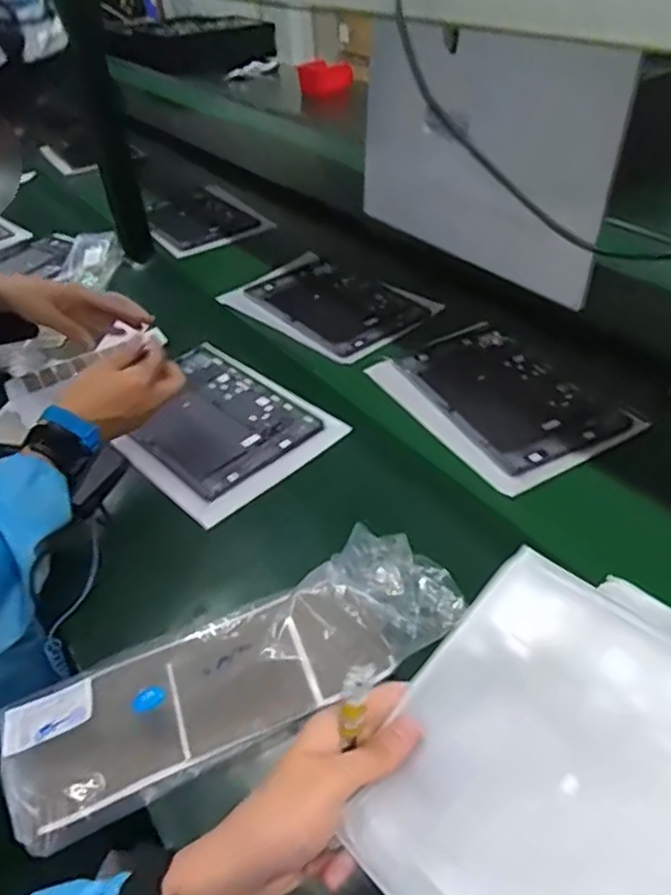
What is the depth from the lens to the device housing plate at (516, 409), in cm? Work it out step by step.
Edge pixels: (398, 363), (633, 422)
Physical span parallel to the image plane ≈ 29.1 cm
Span in pixels = sqrt((633 - 398)^2 + (422 - 363)^2) = 242 px
Focal length ≈ 690 px
Depth = focal length * physical span / span in pixels = 690 * 29.1 / 242 = 83.0 cm
